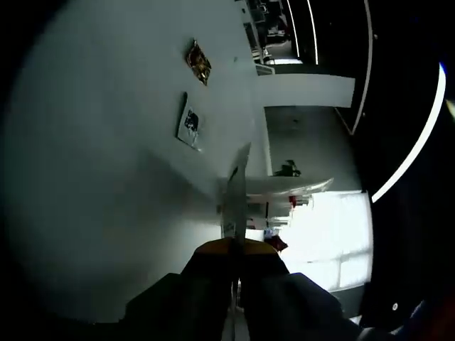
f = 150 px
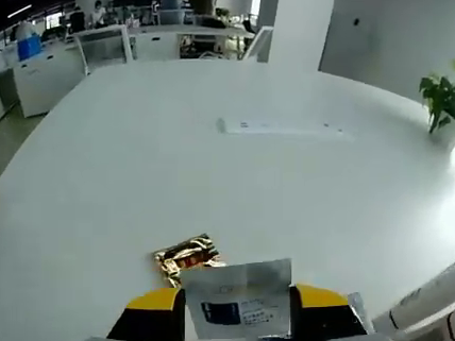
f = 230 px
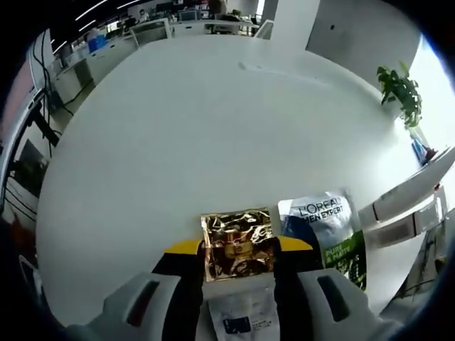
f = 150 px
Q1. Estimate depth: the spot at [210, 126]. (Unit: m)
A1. 0.190 meters

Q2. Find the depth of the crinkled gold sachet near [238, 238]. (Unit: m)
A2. 0.116 meters

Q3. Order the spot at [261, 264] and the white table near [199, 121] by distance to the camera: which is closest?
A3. the spot at [261, 264]

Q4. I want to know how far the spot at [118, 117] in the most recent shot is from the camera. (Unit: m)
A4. 0.194 meters

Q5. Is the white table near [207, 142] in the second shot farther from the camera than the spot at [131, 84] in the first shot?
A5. yes

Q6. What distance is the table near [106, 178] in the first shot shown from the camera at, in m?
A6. 0.076 meters

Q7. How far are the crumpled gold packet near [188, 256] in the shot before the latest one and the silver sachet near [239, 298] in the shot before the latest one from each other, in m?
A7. 0.110 meters

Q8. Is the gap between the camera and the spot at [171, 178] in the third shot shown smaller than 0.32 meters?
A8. yes

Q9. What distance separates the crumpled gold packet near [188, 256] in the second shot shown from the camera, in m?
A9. 0.210 meters

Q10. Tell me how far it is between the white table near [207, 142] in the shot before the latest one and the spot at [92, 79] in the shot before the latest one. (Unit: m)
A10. 0.600 meters

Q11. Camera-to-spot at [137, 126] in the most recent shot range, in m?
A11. 0.185 meters

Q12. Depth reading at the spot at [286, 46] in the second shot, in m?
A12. 2.340 meters

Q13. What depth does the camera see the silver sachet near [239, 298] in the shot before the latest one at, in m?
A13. 0.111 meters

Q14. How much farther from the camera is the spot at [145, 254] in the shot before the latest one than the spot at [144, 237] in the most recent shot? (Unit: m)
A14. 0.092 meters

